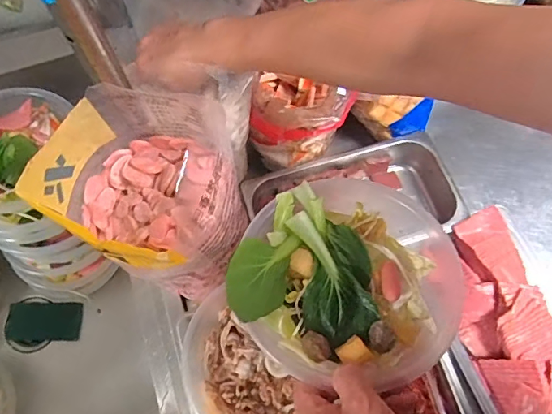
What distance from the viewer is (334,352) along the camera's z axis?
1.495ft

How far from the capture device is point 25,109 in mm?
704

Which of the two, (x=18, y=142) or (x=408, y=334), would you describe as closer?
(x=408, y=334)

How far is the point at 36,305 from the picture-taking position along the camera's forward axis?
92.4 cm

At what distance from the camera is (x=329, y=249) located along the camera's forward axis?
49.9cm

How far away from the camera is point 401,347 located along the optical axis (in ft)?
1.52

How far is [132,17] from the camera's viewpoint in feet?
2.00

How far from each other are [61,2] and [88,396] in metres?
0.78

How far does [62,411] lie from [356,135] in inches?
30.72

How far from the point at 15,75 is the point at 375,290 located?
63.4 centimetres

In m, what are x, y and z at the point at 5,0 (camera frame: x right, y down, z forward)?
(-0.380, -0.290, 0.613)

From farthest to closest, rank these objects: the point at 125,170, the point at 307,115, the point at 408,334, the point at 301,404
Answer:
1. the point at 307,115
2. the point at 125,170
3. the point at 408,334
4. the point at 301,404

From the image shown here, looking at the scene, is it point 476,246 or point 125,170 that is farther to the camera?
point 476,246

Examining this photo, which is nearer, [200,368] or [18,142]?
[200,368]

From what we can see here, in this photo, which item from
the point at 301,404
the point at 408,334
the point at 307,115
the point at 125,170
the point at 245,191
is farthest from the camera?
the point at 245,191

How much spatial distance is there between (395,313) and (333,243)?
0.316 feet

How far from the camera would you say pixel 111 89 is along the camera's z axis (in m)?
0.47

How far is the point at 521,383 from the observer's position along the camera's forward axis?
23.55 inches

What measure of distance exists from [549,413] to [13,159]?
2.703 ft

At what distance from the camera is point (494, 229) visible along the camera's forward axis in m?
0.69

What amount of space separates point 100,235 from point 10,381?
1.735 ft

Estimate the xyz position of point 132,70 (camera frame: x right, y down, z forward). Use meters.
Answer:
(-0.181, -0.173, 0.563)

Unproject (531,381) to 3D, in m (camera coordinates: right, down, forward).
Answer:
(0.321, 0.221, 0.595)
